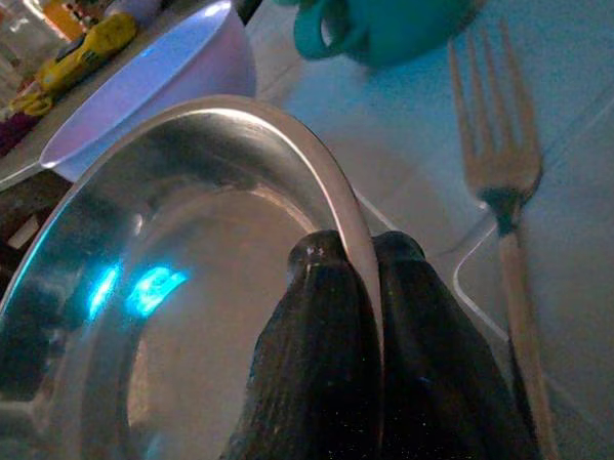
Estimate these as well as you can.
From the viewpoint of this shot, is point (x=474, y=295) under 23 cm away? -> Yes.
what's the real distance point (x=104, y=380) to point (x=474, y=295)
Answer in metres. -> About 0.143 m apart.
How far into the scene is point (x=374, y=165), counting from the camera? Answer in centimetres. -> 15.2 cm.
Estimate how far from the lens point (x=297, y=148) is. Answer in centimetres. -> Depth: 10.0 cm.
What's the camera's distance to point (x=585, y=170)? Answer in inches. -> Roughly 4.2 in.
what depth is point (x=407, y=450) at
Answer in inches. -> Approximately 2.4 in.
